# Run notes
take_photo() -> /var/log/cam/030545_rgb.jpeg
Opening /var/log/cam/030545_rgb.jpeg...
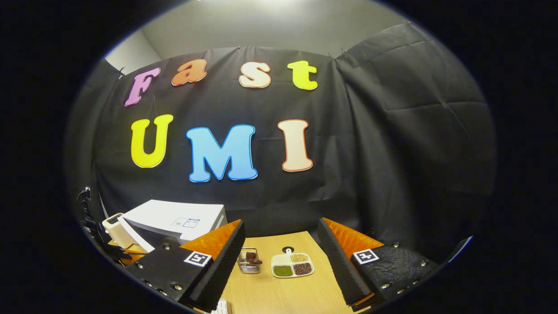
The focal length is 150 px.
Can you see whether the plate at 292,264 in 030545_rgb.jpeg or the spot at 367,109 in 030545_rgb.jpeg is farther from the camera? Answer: The spot at 367,109 in 030545_rgb.jpeg.
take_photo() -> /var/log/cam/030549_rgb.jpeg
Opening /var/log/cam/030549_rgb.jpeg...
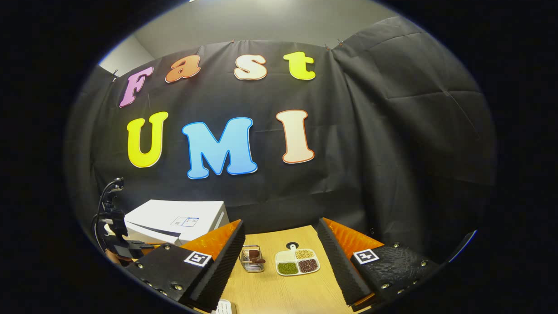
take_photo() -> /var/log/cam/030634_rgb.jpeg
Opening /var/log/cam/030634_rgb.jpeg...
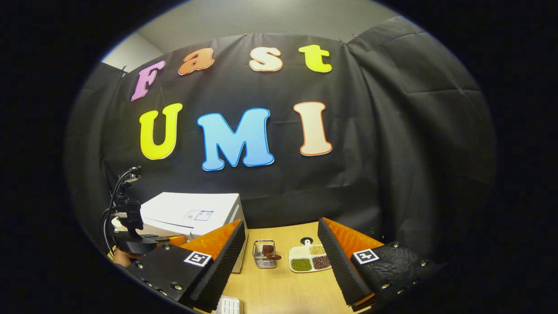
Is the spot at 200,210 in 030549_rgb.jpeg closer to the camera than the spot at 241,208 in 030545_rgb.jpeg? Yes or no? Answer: Yes.
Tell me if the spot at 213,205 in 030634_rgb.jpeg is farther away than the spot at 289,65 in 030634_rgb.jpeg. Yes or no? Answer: No.
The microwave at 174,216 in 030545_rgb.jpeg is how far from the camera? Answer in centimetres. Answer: 36 cm.
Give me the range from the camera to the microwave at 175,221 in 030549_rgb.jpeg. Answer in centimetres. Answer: 32 cm.
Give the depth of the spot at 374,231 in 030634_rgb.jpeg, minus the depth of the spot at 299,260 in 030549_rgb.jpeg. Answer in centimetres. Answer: 18 cm.
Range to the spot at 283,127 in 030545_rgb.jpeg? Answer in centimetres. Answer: 69 cm.
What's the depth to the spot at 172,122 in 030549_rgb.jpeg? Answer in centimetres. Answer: 53 cm.
